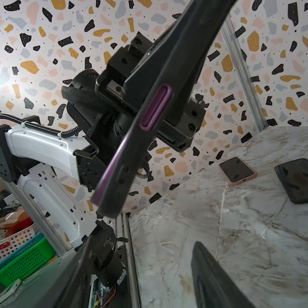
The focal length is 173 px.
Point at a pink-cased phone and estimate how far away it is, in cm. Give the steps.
Position in the image: (237, 171)
Opposite edges: (226, 177), (246, 165)
Size in pixels = sqrt((246 - 226)^2 + (177 - 165)^2) = 23 px
Actual size ≈ 7.5 cm
Distance = focal length * actual size / size in pixels = 173 * 7.5 / 23 = 56.4 cm
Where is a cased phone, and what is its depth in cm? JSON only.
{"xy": [140, 120], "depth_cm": 7.1}
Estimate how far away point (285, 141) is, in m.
0.590
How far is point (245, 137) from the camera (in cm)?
81.0
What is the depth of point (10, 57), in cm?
63.8
